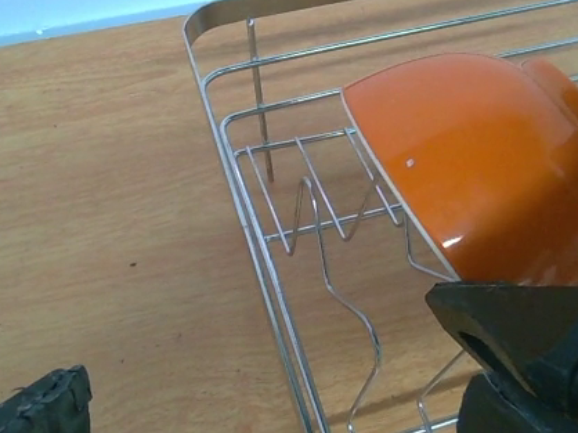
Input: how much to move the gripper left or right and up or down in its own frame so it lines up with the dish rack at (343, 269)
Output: You'd move 3.5 centimeters right and 8.7 centimeters down.
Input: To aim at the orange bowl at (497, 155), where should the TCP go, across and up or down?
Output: It needs 5.8 centimeters right and 2.2 centimeters up.
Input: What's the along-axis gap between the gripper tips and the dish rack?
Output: Close to 18.3 centimeters.
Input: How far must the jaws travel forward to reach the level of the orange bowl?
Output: 6.5 centimeters ahead.
